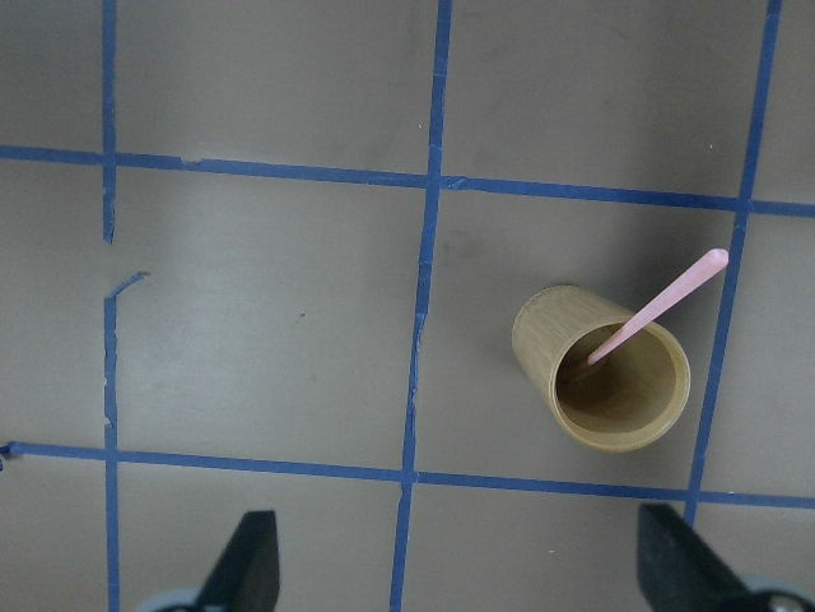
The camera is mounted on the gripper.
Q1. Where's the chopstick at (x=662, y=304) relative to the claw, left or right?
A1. right

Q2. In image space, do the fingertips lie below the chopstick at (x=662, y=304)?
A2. yes

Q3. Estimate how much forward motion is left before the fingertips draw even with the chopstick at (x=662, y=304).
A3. 13.9 cm

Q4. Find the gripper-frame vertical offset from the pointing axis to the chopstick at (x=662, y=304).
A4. 4.4 cm up

